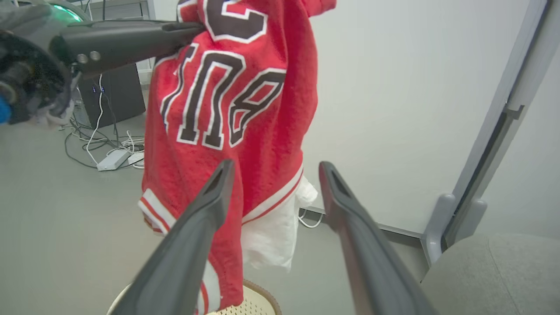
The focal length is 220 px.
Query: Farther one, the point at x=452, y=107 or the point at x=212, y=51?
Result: point at x=452, y=107
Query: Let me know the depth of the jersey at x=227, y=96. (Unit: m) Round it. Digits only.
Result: 0.12
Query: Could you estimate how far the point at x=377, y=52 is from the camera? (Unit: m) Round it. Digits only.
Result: 0.51
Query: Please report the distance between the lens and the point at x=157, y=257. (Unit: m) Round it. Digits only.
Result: 0.06
